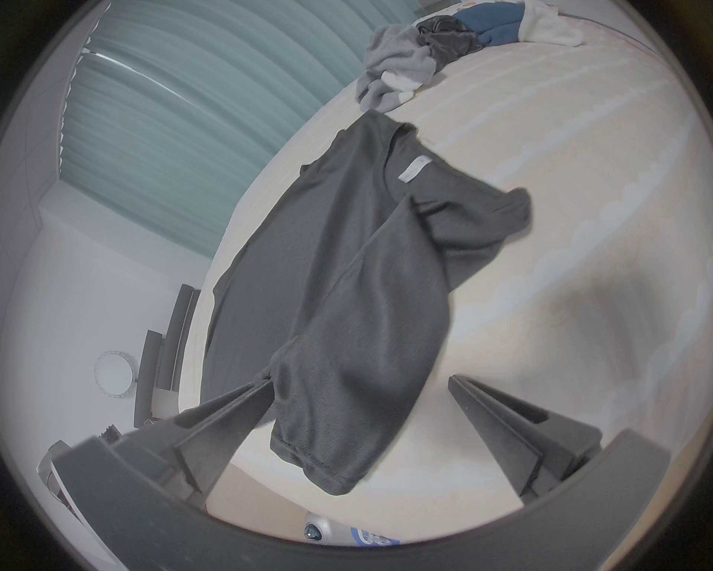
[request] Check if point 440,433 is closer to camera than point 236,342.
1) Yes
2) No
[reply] 1
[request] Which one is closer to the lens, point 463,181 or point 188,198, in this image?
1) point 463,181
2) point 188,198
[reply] 1
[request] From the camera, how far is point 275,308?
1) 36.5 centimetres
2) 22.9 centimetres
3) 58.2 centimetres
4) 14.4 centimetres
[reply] 2
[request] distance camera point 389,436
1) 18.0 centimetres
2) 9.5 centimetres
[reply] 2
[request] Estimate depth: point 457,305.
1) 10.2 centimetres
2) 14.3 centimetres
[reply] 1
